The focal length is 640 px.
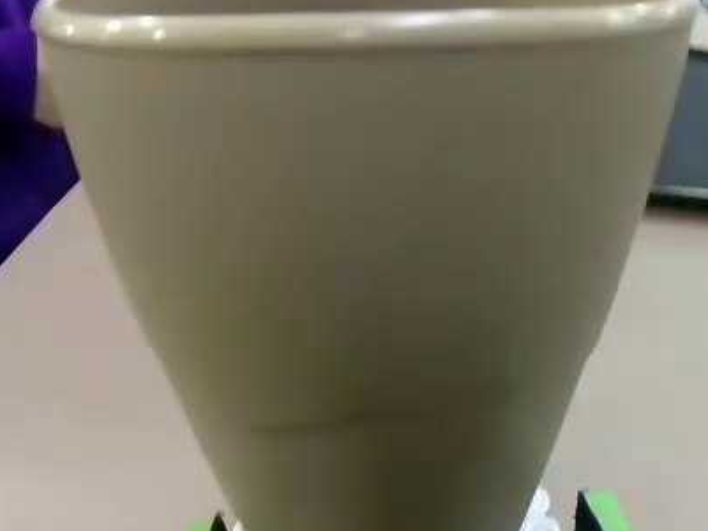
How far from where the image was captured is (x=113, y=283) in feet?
0.95

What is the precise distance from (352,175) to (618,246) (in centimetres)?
4.1

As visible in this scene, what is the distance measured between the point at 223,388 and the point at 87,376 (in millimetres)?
185

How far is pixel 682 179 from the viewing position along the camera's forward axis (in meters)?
0.35

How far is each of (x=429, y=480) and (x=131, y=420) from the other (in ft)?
0.53

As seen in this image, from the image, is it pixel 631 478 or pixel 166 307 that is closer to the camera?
pixel 166 307

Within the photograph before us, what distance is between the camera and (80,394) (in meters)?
0.23

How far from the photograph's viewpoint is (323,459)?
8.5 centimetres

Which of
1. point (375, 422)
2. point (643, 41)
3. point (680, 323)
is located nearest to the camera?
point (643, 41)

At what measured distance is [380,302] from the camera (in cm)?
6.6

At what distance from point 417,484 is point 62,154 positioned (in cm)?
54.1

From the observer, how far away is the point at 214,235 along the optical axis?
6.3cm

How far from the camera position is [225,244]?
0.209 feet

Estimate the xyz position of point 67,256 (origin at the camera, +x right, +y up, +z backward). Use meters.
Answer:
(-0.149, 0.006, -0.312)

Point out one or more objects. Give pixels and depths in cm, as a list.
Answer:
- cup [368,274]: 6.4 cm

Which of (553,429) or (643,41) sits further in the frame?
(553,429)

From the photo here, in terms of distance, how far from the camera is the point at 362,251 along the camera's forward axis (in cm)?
6.2

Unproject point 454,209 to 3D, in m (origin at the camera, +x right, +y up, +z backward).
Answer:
(0.010, 0.005, -0.061)
